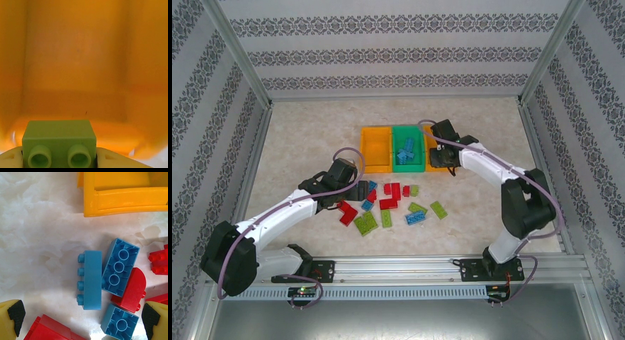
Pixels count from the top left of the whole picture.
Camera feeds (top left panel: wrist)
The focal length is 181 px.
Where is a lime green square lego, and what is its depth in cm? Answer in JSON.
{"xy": [58, 136], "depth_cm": 7.5}
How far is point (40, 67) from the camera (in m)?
0.17
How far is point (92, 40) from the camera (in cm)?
17.2
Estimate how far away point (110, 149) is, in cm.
13.8
